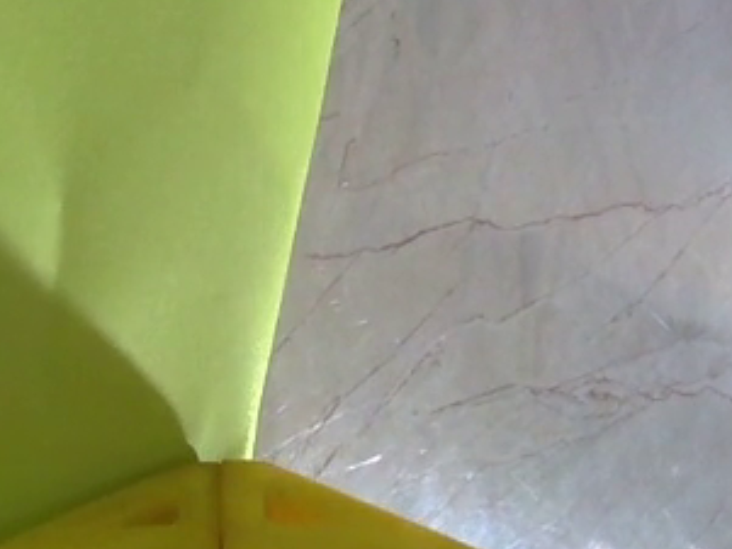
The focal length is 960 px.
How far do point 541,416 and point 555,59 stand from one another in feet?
0.169

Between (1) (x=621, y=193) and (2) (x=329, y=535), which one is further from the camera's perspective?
(1) (x=621, y=193)

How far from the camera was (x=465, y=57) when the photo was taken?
110 millimetres

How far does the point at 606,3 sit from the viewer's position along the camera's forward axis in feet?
0.424

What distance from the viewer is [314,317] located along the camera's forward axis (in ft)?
0.336

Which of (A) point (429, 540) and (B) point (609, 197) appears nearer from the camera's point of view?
(A) point (429, 540)

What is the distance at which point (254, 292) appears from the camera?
0.090 meters

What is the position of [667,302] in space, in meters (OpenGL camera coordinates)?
(0.048, -0.004, -0.167)

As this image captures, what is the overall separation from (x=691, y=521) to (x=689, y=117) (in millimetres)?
84

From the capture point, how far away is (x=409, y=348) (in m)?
0.117

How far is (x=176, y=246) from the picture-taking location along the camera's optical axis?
80mm

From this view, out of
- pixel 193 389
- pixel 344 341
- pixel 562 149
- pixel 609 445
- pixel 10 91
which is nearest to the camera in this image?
pixel 10 91

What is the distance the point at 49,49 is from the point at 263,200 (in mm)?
27

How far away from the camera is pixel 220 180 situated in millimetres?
82

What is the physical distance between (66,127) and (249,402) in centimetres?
3.6

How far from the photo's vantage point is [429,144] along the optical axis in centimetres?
10.9

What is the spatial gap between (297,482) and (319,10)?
0.043 meters

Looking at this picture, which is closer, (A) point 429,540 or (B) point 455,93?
(A) point 429,540

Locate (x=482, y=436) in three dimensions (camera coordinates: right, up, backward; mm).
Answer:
(15, -21, -134)

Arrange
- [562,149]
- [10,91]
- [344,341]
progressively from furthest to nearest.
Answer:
[562,149] > [344,341] > [10,91]

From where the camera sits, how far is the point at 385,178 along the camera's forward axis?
0.105 m

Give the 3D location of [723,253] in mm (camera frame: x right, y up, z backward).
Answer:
(62, 4, -179)
